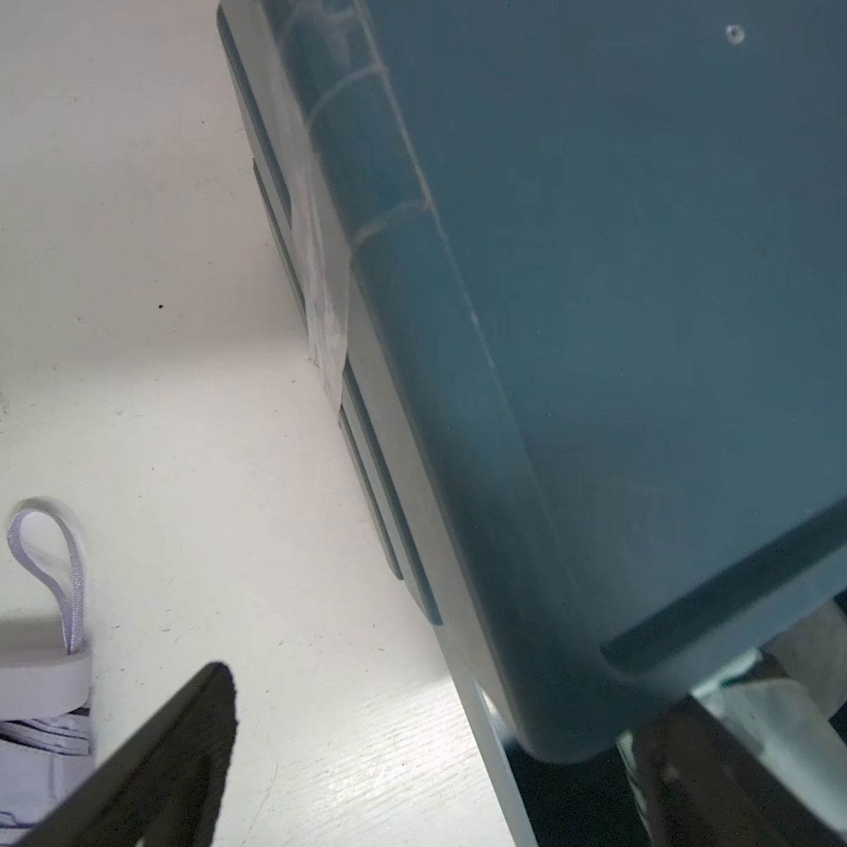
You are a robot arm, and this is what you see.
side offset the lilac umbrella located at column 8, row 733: Left 0.200 metres.
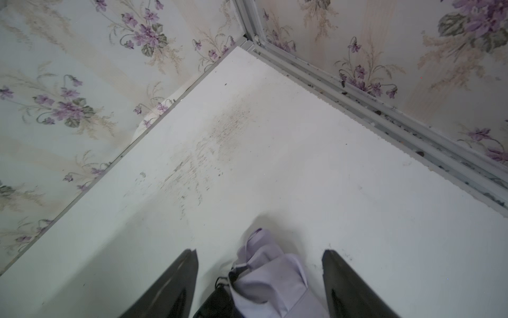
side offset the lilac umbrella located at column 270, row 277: Right 0.015 metres.
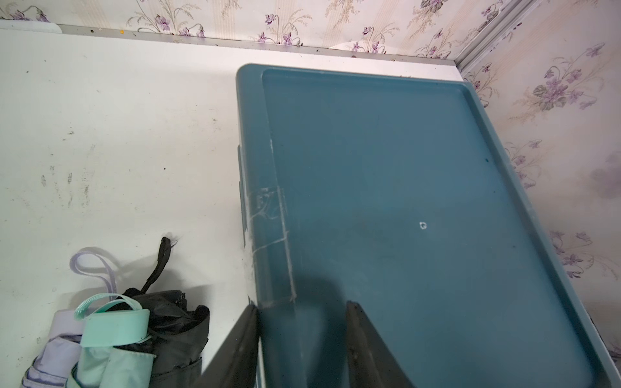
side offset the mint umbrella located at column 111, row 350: Left 0.169 metres.
